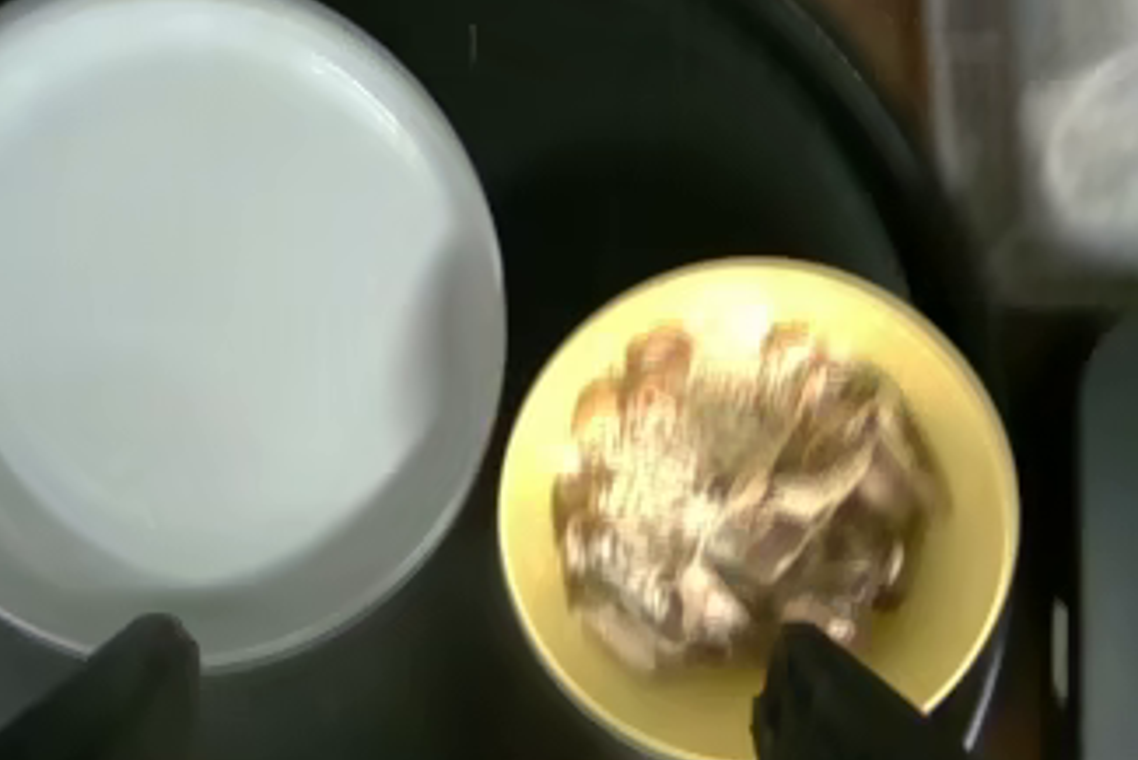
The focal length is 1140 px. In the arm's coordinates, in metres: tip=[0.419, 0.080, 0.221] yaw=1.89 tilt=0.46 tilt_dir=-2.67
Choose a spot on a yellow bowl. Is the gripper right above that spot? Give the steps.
Yellow bowl: pixel (677, 716)
Going straight down, the gripper lands at: (530, 419)
Error right in the picture ≈ 0.037 m
Error up in the picture ≈ -0.074 m
Picture right, in the arm's axes = (cos(yaw), sin(yaw)) = (cos(1.89), sin(1.89)) = (-0.314, 0.949)
Picture up, in the arm's axes = (-sin(yaw), cos(yaw)) = (-0.949, -0.314)
Move = error right × picture right + error up × picture up = 0.037 × (-0.314, 0.949) + (-0.074) × (-0.949, -0.314) = (0.059, 0.058) m
Target = tip + move = (0.419, 0.080) + (0.059, 0.058) = (0.478, 0.138) m
Distance to move = √(0.059² + 0.058²) = 0.083 m
Lined up (within 0.02 m)? 0.083 ≥ 0.02, so no
